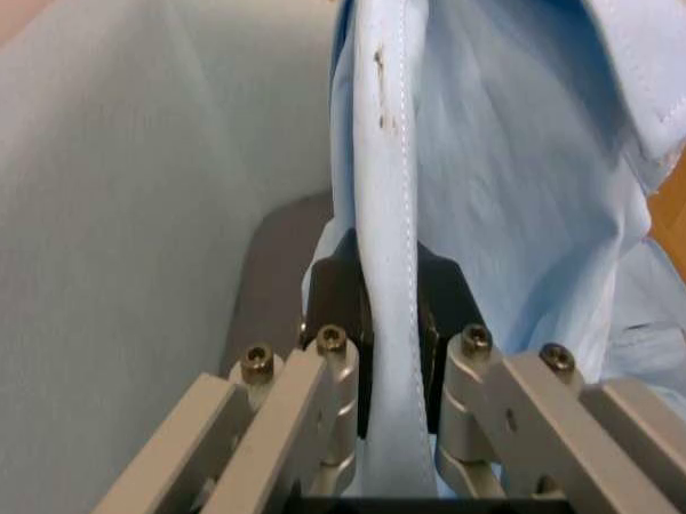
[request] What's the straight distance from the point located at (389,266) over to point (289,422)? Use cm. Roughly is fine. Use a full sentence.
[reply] The actual distance between the point located at (389,266) and point (289,422) is close to 4cm.
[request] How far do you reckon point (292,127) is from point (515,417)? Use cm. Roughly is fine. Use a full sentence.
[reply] A straight line from point (292,127) to point (515,417) would be 57cm long.
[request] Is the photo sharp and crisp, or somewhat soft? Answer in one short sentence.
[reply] The photo is somewhat soft, with little fine detail.
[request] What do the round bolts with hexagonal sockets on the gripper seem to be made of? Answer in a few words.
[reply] Metal
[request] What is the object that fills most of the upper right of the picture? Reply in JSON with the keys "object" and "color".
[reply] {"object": "cloth", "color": "light blue"}
